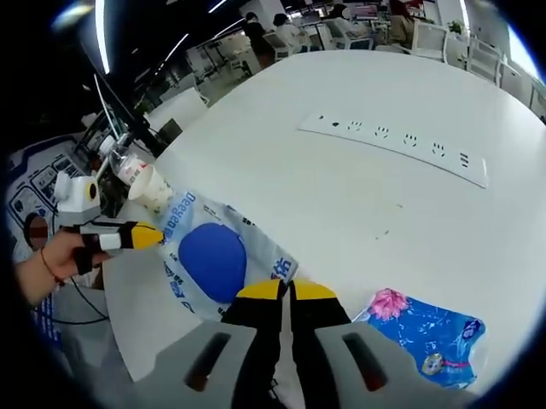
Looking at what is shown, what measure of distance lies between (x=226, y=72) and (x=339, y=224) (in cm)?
484.3

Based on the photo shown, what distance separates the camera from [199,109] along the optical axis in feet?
5.392

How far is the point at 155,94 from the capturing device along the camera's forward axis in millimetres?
3200

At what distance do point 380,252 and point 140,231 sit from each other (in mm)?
278

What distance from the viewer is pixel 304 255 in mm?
158

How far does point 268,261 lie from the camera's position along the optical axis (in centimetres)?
14.4

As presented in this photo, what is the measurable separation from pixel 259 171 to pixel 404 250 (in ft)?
0.651

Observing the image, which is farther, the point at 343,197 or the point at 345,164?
the point at 345,164

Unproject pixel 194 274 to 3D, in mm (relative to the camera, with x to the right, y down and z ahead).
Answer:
(-98, 86, 172)

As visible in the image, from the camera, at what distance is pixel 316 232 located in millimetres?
167

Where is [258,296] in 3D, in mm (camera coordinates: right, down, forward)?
(-13, 52, 85)

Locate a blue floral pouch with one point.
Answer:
[431, 332]

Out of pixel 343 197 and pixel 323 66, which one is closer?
pixel 343 197

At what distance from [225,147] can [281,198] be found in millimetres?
186

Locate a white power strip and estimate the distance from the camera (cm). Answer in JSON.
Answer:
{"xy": [397, 146], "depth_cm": 18.5}

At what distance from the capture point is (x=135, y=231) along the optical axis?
17.8cm

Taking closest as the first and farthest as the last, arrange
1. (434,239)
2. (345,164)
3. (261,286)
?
(261,286), (434,239), (345,164)

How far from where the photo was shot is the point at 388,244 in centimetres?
13.4

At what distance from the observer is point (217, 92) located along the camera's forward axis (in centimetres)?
323.2
